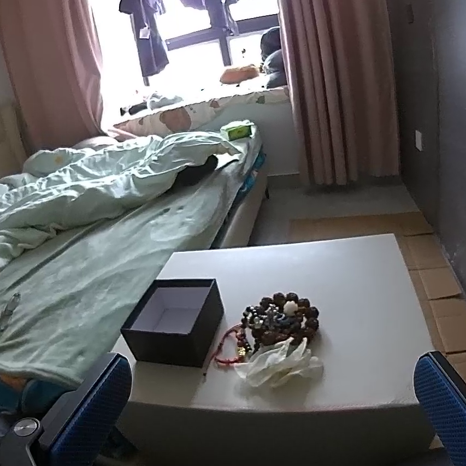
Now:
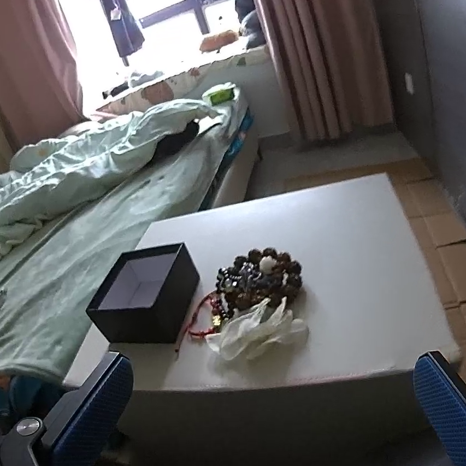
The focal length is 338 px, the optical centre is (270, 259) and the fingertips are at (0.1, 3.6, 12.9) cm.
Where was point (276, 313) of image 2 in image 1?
[297, 350]
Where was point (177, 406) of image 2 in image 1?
[202, 422]
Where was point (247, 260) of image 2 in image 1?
[273, 302]
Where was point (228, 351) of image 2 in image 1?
[254, 379]
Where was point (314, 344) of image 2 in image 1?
[328, 379]
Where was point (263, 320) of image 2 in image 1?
[287, 356]
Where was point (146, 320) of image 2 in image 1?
[180, 345]
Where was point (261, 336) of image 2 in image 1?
[285, 368]
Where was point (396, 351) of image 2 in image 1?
[398, 386]
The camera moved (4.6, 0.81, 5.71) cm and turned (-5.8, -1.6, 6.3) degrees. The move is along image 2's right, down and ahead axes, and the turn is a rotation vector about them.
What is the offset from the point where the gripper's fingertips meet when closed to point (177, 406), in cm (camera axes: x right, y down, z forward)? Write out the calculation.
In image 1: (202, 422)
Lens distortion: too large to triangulate
Depth by eye ≈ 32.2 cm
Right of the camera ≈ -9.9 cm
Down from the camera ≈ 15.5 cm
From the fingertips = (right, down, depth) − fingertips = (-9.9, 15.5, 32.2) − (0.1, 3.6, 12.9) = (-10.0, 11.9, 19.3) cm
Between the fingers? no
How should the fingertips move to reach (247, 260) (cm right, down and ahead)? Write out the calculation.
In image 1: (273, 302)
Lens distortion: small
Corrected for the turn = (273, 302) rotated by (5.8, 1.6, -6.3) degrees = (285, 267)
Shift in x = 285 − 247 = 38 px
Pixels from centre = 285 − 270 = 15 px
Depth = (focal length × move right − pixels from centre × move ahead) ÷ shift = (338 × 4.6 − 15 × 5.71) ÷ 38 = (1554.8 − 85.65) ÷ 38 = 1469.15 ÷ 38 = 38.7 cm
Right of the camera = (x − centre x) × depth ÷ focal length = (247 − 270) × 38.7 ÷ 338 = -2.6 cm
Down from the camera = (y − centre y) × depth ÷ focal length = (260 − 259) × 38.7 ÷ 338 = 0.1 cm
From the fingertips = (right, down, depth) − fingertips = (-2.6, 0.1, 38.7) − (0.1, 3.6, 12.9) = (-2.7, -3.5, 25.8) cm
Between the fingers? no
